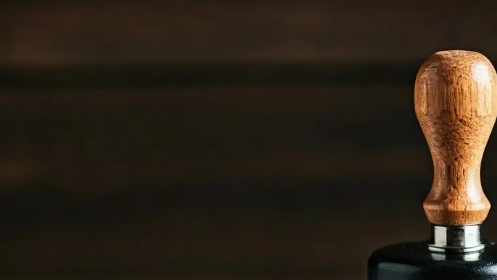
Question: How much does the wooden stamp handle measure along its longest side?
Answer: I'd guess 1.9 inches.

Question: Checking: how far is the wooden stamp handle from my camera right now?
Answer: Its depth is about 21.2 inches.

